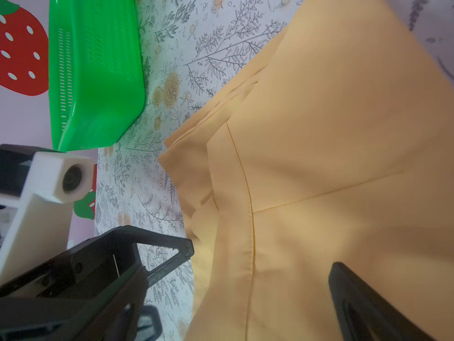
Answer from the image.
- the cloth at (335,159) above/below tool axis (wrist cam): up: 1.7 inches
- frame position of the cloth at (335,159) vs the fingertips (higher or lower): higher
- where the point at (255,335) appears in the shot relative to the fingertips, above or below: below
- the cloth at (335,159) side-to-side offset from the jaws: right: 2.2 inches
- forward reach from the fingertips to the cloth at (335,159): 1.4 inches
